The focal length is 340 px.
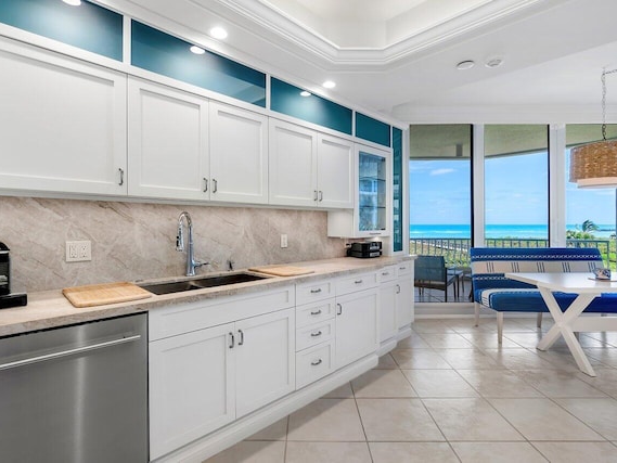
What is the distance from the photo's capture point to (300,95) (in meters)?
2.91

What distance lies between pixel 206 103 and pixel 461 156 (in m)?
3.88

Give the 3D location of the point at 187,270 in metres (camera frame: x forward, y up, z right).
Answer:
(2.33, -0.27, -0.84)

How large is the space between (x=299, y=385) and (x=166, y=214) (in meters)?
1.50

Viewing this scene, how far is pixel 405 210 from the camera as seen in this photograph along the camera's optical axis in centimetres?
450

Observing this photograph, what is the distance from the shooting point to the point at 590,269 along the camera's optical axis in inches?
166

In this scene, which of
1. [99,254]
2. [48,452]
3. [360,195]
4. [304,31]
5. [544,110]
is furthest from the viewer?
[544,110]

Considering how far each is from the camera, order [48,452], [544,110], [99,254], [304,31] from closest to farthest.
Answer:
[48,452], [99,254], [304,31], [544,110]

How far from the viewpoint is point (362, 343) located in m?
2.95

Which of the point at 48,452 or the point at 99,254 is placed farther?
the point at 99,254

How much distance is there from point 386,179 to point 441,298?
82.8 inches

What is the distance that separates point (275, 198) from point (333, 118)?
1.12 meters

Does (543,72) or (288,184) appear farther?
(543,72)

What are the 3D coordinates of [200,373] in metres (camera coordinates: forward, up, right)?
(1.79, -0.75, -0.57)

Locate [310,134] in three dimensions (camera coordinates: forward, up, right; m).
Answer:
(2.96, 0.84, 0.02)

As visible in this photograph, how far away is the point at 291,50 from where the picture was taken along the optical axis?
97.5 inches

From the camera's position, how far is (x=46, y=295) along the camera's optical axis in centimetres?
169

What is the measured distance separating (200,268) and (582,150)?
356 centimetres

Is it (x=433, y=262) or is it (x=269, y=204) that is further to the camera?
(x=433, y=262)

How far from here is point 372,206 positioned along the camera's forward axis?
3770mm

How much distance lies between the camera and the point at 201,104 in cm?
217

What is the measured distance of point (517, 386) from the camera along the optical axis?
2.72 metres

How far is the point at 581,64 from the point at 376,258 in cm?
281
